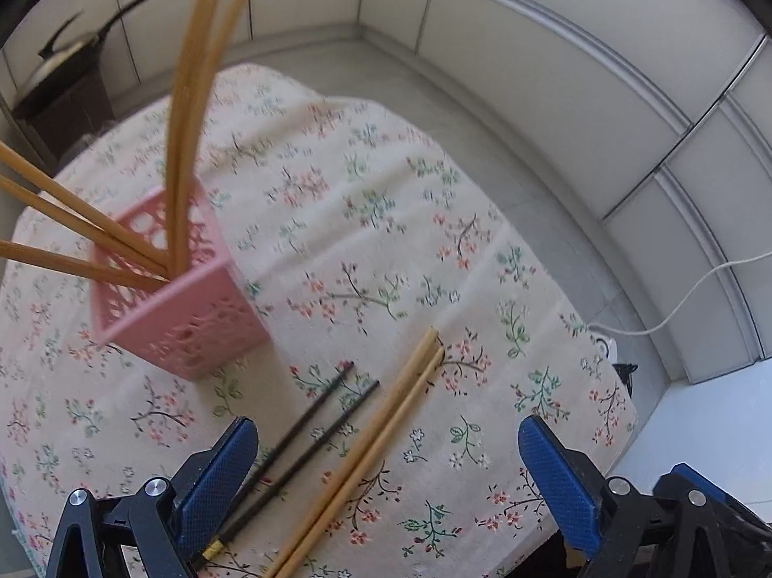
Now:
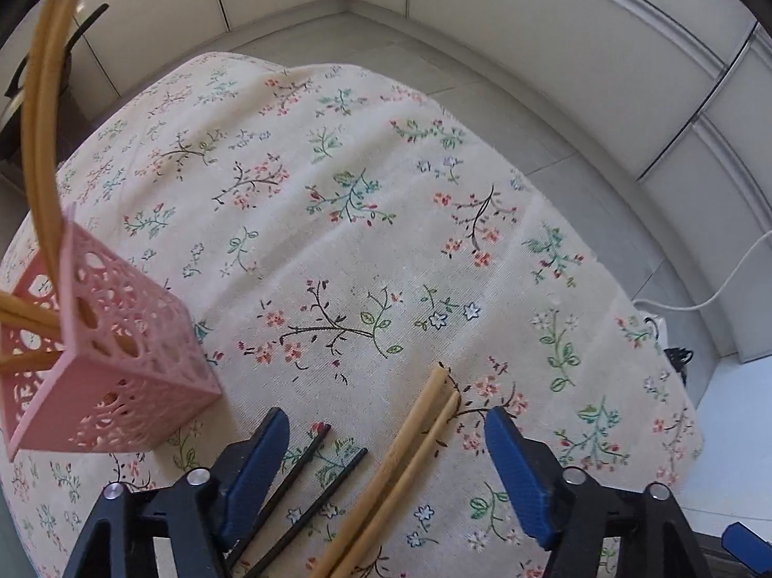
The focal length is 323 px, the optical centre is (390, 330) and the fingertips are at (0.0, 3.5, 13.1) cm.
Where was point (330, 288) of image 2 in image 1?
[358, 270]
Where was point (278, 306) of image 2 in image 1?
[319, 278]
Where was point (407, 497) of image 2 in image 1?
[405, 422]
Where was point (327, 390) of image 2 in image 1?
[352, 339]
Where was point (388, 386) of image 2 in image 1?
[396, 339]
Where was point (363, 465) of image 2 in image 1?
[375, 393]
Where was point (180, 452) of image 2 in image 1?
[222, 384]
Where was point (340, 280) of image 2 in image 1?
[365, 265]
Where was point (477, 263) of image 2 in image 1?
[460, 265]
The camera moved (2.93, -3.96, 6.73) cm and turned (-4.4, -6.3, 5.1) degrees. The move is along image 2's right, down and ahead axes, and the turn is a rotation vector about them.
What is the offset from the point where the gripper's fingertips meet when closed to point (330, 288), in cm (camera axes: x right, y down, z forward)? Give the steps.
Match in image 1: (358, 270)
Lens distortion: small
Corrected for the turn = (358, 270) rotated by (4.4, 6.3, -5.1) degrees = (387, 246)
Shift in x = 387 - 330 = 57 px
Pixels from centre = 387 - 390 = -3 px
Depth = (focal length × move right - pixels from centre × move ahead) / shift = (323 × 2.93 - (-3) × 6.73) / 57 = (946.39 - (-20.19)) / 57 = 966.58 / 57 = 17.0 cm
Right of the camera = (x - centre x) × depth / focal length = (330 - 390) × 17.0 / 323 = -3.2 cm
Down from the camera = (y - centre y) × depth / focal length = (288 - 330) × 17.0 / 323 = -2.2 cm
Offset = (right, down, depth) - fingertips = (-3.2, -2.2, 17.0) - (0.0, 3.5, 13.1) = (-3.2, -5.7, 3.9) cm
If I closed now, would that point be between the fingertips? no
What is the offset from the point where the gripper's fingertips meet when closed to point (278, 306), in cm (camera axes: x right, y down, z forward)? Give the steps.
Match in image 1: (319, 278)
Lens distortion: small
Corrected for the turn = (319, 278) rotated by (4.4, 6.3, -5.1) degrees = (349, 258)
Shift in x = 349 - 278 = 71 px
Pixels from centre = 349 - 390 = -41 px
Depth = (focal length × move right - pixels from centre × move ahead) / shift = (323 × 2.93 - (-41) × 6.73) / 71 = (946.39 - (-275.93)) / 71 = 1222.32 / 71 = 17.2 cm
Right of the camera ≈ -6.2 cm
Down from the camera ≈ -1.3 cm
Offset = (right, down, depth) - fingertips = (-6.2, -1.3, 17.2) - (0.0, 3.5, 13.1) = (-6.2, -4.8, 4.1) cm
If I closed now, would that point be between the fingertips? no
